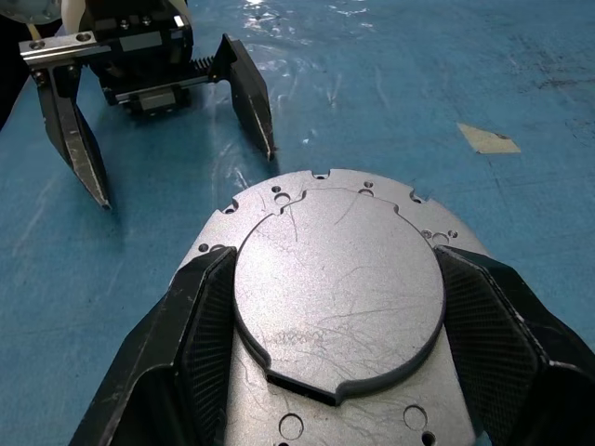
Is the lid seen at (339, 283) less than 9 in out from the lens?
yes
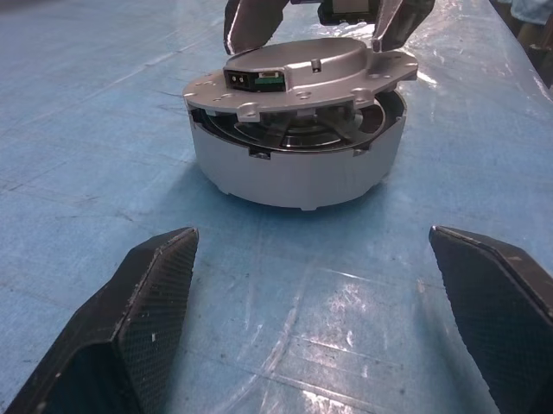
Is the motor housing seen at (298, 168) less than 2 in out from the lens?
no
